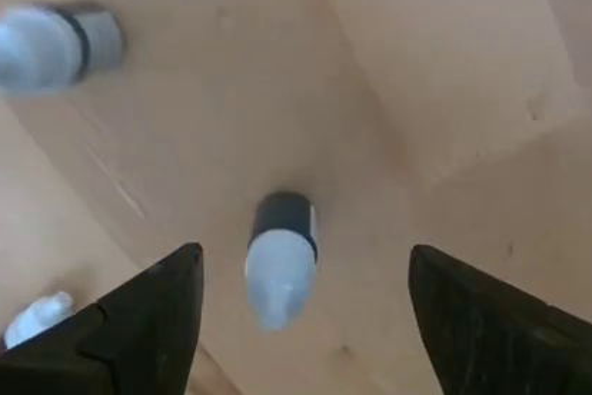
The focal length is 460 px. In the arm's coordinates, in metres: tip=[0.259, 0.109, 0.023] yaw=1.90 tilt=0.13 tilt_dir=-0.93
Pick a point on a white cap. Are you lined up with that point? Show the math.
White cap: pixel (280, 266)
Where the gripper would land: (313, 269)
Gap right in the image ≈ -0.008 m
Gap up in the image ≈ 0.003 m
Image right, in the arm's axes = (cos(yaw), sin(yaw)) = (cos(1.90), sin(1.90)) = (-0.323, 0.946)
Image up, in the arm's axes = (-sin(yaw), cos(yaw)) = (-0.946, -0.323)
Move = gap right * image right + gap up * image up = -0.008 * (-0.323, 0.946) + 0.003 * (-0.946, -0.323) = (0.000, -0.009) m
New position = tip + move = (0.259, 0.109) + (0.000, -0.009) = (0.259, 0.100) m
Length of the move = sqrt(0.000^2 + (-0.009)^2) = 0.009 m
Lined up (within 0.02 m)? 0.009 < 0.02, so yes
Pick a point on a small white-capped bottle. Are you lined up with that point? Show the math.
Small white-capped bottle: pixel (49, 309)
Where the gripper would land: (313, 269)
Gap right in the image ≈ -0.086 m
Gap up in the image ≈ -0.036 m
Image right, in the arm's axes = (cos(yaw), sin(yaw)) = (cos(1.90), sin(1.90)) = (-0.323, 0.946)
Image up, in the arm's axes = (-sin(yaw), cos(yaw)) = (-0.946, -0.323)
Move = gap right * image right + gap up * image up = -0.086 * (-0.323, 0.946) + (-0.036) * (-0.946, -0.323) = (0.062, -0.070) m
New position = tip + move = (0.259, 0.109) + (0.062, -0.070) = (0.321, 0.039) m
Length of the move = sqrt(0.062^2 + (-0.070)^2) = 0.094 m
Lined up (within 0.02 m)? 0.094 >= 0.02, so no
